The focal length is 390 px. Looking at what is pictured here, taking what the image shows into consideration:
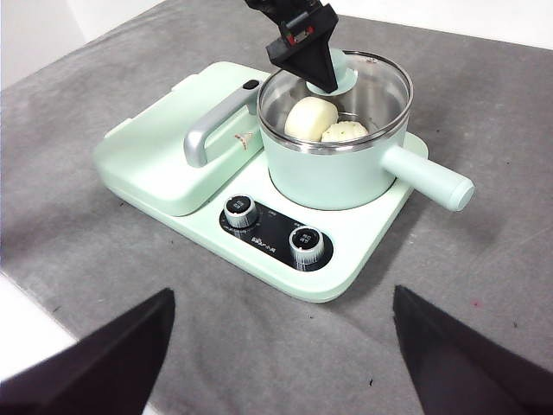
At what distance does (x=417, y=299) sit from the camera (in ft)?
0.362

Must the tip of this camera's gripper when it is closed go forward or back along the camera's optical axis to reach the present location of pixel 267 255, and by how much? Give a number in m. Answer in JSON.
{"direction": "forward", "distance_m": 0.263}

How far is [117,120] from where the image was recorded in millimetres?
672

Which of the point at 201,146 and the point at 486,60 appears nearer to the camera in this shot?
the point at 201,146

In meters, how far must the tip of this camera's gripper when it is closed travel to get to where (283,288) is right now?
0.254

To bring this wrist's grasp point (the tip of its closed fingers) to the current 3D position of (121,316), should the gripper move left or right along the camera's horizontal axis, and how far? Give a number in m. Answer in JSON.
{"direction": "left", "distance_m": 0.043}

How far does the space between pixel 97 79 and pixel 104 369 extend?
81.9 centimetres

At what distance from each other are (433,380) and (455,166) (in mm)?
468

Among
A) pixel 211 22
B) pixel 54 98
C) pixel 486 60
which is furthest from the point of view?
pixel 211 22

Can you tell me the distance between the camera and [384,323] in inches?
15.15

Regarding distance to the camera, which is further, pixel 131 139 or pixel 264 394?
pixel 131 139

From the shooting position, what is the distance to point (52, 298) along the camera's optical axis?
447 mm

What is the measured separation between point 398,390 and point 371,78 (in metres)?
0.302

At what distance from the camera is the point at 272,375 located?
0.365 metres

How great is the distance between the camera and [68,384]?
7.3 cm

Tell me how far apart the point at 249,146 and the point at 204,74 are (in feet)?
0.567

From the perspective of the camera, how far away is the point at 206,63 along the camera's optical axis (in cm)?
77.2

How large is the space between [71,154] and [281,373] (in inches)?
19.10

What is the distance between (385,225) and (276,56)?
0.198 metres

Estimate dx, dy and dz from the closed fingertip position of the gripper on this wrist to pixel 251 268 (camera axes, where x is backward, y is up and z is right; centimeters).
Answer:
(-26.5, -3.3, -3.3)

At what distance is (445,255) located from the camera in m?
0.428

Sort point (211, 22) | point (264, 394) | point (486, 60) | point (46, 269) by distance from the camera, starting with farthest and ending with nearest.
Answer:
point (211, 22), point (486, 60), point (46, 269), point (264, 394)

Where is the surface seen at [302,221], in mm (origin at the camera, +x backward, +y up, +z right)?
(-410, -16, 20)

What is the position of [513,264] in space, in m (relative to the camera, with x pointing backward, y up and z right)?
(-0.412, -0.061, 0.242)

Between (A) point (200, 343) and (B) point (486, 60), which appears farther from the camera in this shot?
(B) point (486, 60)

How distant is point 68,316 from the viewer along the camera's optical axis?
43.0 centimetres

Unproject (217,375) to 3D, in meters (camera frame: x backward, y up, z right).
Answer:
(-0.370, -0.160, -0.063)
